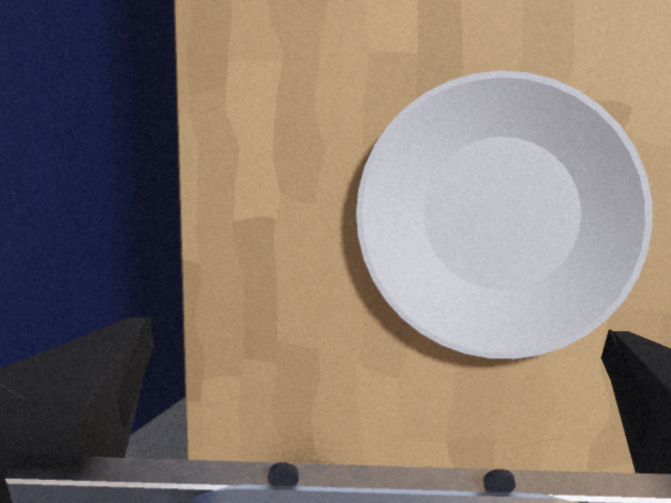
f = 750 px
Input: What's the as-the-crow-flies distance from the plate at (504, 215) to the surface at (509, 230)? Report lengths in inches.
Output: Looks like 0.3 in.
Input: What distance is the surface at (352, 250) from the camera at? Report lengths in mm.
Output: The depth is 416 mm.
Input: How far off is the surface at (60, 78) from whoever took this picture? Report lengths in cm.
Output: Somewhere near 81.6 cm.
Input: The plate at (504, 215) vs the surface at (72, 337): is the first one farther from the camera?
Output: Nope.
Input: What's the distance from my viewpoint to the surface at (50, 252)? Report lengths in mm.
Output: Looks like 820 mm.
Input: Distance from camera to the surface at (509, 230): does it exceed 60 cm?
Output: Nope.
